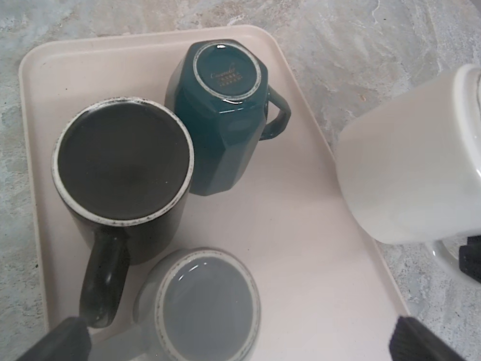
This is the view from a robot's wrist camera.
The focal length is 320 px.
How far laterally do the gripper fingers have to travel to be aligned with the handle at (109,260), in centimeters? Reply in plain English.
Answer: Lining my fingers up with the handle at (109,260) takes a sideways move of 7.1 cm left.
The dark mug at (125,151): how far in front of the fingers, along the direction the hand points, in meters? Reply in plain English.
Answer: The forward offset of the dark mug at (125,151) from the gripper's fingertips along the gripper's pointing direction is 0.103 m.
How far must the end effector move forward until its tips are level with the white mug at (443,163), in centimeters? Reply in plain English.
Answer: The forward offset of the white mug at (443,163) from the gripper's fingertips along the gripper's pointing direction is 8.9 cm.
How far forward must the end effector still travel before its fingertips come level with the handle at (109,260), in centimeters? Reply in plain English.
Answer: Measured along the approach axis, the fingertips are short of the handle at (109,260) by 6.5 cm.
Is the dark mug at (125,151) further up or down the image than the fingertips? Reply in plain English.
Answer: In the image, the dark mug at (125,151) appears further up.
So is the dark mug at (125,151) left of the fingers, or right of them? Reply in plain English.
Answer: Horizontally, the dark mug at (125,151) is offset from the gripper to the left.
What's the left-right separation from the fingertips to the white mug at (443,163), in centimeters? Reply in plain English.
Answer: The lateral shift required before the jaws line up with the white mug at (443,163) is 10.9 cm right.
